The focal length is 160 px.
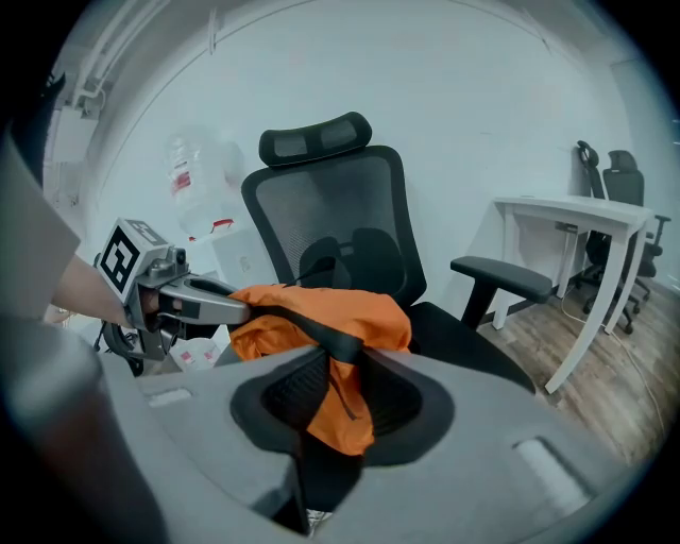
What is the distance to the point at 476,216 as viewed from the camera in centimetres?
60.9

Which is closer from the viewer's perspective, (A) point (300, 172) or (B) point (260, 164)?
(A) point (300, 172)

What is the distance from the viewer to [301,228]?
483mm

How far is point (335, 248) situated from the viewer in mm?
488

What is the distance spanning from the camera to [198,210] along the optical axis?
47.5 cm

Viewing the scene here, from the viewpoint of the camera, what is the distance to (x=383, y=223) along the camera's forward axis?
0.499 meters

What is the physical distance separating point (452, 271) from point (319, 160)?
762 mm

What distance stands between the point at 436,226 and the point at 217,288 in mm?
777

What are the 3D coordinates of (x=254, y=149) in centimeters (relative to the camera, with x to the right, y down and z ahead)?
(-39.6, -53.6, 57.8)

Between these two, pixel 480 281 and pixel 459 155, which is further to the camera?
pixel 459 155

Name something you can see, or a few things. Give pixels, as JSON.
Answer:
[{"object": "orange bag", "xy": [318, 302]}]

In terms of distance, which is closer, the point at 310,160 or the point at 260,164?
the point at 310,160

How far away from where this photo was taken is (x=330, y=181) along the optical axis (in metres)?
0.488

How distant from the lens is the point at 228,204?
57.7 cm

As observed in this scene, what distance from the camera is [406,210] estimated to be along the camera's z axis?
1.633 feet

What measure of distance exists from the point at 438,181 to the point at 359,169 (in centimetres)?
36.2

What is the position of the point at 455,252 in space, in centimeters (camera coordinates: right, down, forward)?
(54.0, -7.5, 67.8)

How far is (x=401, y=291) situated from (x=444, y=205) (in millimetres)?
440
